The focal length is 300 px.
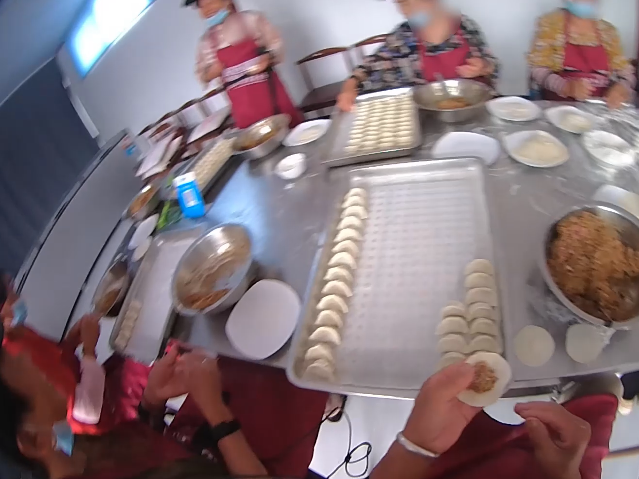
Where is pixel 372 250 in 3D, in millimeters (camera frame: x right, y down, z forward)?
(121, 24, 673)

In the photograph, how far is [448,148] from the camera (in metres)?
0.759

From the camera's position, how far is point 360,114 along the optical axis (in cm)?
108.1

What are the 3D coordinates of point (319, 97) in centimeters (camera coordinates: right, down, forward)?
(-3.6, -96.2, 189.5)

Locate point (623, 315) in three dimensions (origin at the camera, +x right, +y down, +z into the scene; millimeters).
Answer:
(524, 142, 310)

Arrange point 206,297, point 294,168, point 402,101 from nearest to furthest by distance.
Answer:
point 206,297 → point 294,168 → point 402,101

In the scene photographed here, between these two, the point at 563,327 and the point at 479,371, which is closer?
the point at 479,371

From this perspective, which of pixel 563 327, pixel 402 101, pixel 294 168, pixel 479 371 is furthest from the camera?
pixel 402 101

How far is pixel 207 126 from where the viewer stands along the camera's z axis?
2280mm

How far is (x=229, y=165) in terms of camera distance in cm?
120.7

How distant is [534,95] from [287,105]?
4.635 ft

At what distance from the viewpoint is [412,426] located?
0.893ft

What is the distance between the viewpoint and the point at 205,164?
134.7cm

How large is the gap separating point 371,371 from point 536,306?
330 millimetres

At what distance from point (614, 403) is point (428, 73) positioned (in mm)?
1287

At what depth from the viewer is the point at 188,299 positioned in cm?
80.3

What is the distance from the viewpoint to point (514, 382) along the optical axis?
0.341 metres

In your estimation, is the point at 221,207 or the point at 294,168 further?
the point at 221,207

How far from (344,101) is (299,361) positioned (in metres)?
1.015

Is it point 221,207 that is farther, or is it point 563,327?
point 221,207

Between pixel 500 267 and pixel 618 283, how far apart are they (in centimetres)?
26.3

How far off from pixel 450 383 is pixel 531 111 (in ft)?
3.174

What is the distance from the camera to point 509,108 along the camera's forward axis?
2.748 feet
